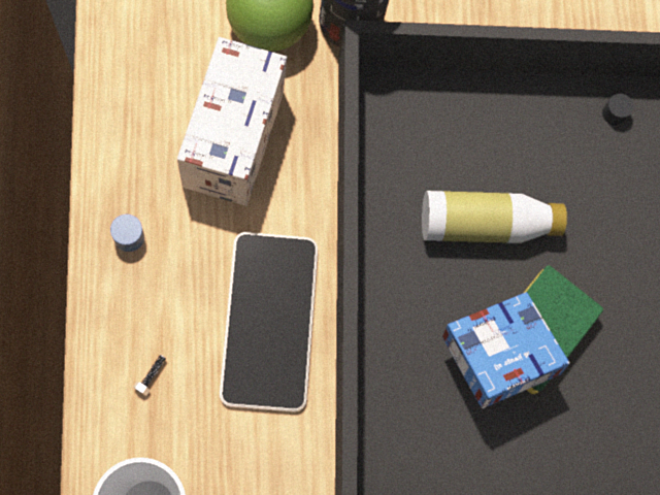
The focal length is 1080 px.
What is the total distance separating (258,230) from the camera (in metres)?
1.008

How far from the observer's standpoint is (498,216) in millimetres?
978

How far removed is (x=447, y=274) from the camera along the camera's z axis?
1.007 metres

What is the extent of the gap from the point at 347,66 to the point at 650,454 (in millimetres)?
444

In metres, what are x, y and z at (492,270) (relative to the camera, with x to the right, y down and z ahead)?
(0.152, 0.022, 1.012)

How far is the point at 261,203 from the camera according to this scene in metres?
1.015

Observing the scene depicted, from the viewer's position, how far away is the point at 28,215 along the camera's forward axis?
46.20 inches

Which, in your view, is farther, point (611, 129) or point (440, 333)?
point (611, 129)

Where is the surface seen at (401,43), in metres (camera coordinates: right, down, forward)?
(0.067, -0.190, 1.008)

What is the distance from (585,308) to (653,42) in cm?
25.5

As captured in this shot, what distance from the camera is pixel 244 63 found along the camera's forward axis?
96.3 cm

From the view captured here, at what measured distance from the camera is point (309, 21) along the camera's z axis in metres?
1.018

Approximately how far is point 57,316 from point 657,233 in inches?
28.91

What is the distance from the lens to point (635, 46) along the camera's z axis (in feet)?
3.317

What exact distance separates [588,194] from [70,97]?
0.760 metres

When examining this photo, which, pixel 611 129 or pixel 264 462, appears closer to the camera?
pixel 264 462
